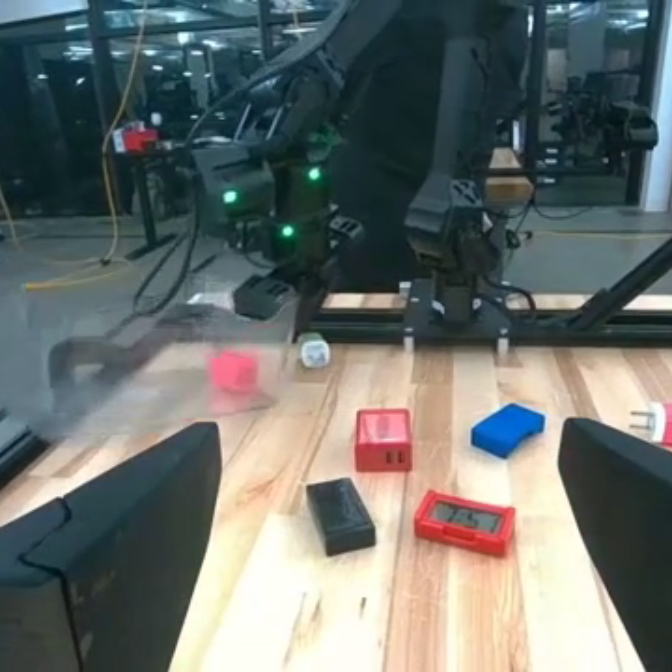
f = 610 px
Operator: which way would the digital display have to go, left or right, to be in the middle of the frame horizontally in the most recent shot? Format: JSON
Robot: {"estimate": "left"}
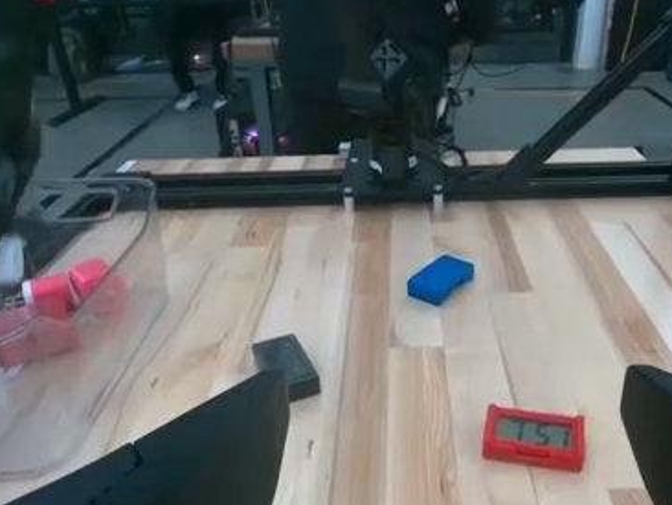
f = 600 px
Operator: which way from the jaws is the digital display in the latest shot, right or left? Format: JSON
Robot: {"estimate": "right"}
